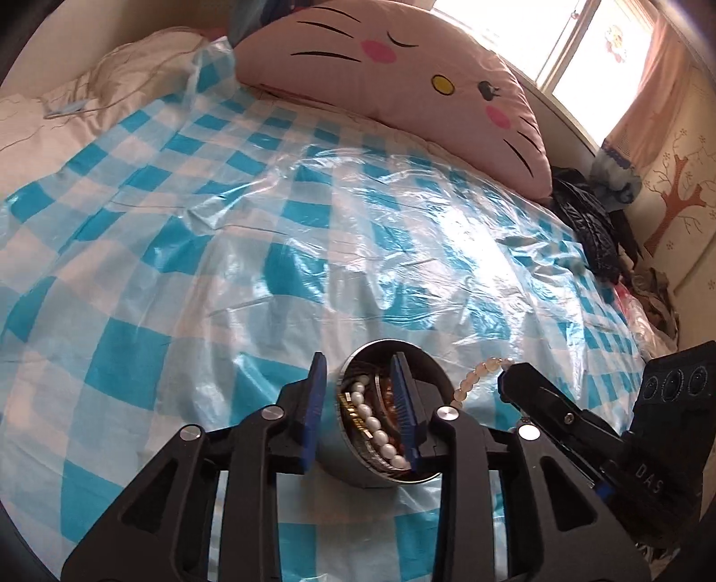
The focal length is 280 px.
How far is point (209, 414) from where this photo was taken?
137 millimetres

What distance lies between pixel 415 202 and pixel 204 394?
1.405 ft

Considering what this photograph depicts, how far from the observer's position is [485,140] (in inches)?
25.66

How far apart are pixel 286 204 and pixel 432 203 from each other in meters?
0.277

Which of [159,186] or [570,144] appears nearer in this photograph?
[159,186]

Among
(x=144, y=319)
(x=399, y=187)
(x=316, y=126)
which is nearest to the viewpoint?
(x=144, y=319)

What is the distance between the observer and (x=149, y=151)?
0.845ft

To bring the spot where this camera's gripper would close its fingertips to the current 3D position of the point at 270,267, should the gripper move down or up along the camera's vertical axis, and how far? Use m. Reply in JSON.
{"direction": "up", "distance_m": 0.056}

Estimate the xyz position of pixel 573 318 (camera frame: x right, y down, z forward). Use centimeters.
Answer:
(38.2, 4.7, 37.1)

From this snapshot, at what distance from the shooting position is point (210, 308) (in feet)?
0.582

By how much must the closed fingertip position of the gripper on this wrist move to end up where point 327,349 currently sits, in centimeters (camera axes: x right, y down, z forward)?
(-2.1, 0.9, 7.4)

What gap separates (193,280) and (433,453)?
202 millimetres

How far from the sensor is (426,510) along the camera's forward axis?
0.481 ft

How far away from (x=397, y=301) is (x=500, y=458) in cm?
20.7

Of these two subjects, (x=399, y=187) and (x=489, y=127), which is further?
(x=489, y=127)

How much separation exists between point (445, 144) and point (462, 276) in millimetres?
538

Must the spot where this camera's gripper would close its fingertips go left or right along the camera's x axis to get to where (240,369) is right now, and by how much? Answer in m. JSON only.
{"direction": "left", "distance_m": 0.075}

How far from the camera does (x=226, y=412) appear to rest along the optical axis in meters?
0.143

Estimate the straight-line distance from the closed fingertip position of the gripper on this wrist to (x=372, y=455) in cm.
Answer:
6.3

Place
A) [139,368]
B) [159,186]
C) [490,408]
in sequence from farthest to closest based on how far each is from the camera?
1. [159,186]
2. [490,408]
3. [139,368]

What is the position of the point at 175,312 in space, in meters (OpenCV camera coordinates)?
(-0.132, 0.015, 0.171)

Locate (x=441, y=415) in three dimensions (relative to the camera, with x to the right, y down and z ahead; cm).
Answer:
(2.6, 3.8, 7.6)

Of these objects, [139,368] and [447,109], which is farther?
[447,109]

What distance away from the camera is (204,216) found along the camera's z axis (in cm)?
23.8

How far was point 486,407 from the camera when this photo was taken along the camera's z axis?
0.712 ft

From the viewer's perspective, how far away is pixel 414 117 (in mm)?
640

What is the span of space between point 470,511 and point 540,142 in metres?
1.054
